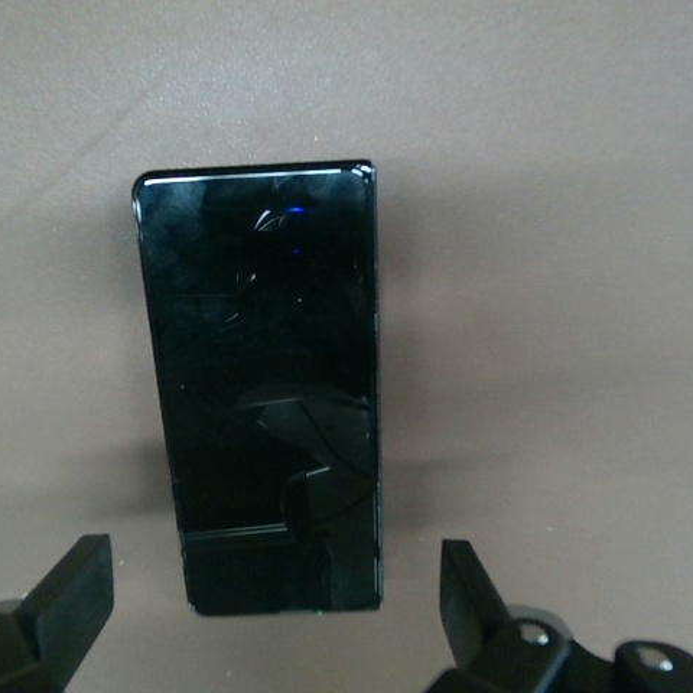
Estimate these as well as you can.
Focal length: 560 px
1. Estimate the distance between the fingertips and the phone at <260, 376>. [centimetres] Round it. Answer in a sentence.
The phone at <260, 376> is located 5 cm from the end effector's fingertips.
